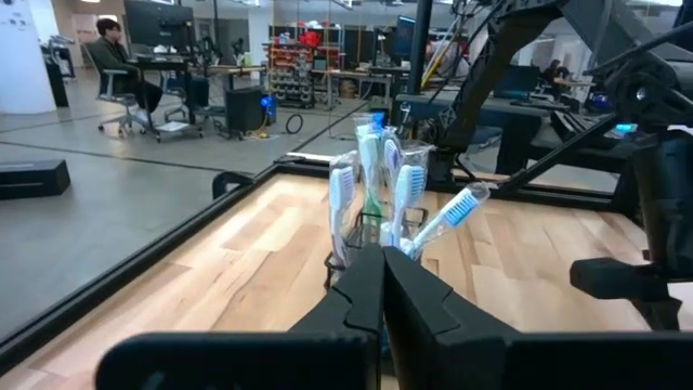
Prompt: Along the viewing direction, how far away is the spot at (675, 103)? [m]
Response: 0.299 meters

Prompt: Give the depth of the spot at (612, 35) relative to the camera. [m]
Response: 0.357 meters

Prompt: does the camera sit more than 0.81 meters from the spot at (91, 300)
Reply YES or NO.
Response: NO

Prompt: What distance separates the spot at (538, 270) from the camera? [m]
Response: 0.500 meters

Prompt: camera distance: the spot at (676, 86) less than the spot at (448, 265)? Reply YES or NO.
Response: YES

